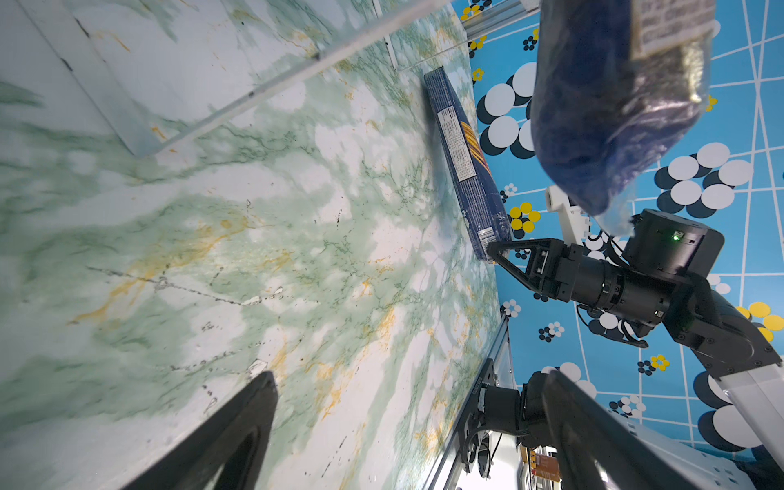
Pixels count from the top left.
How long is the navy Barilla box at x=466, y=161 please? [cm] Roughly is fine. 24 cm
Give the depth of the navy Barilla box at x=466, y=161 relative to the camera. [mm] 378 mm
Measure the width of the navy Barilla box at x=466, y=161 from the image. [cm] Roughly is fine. 5 cm
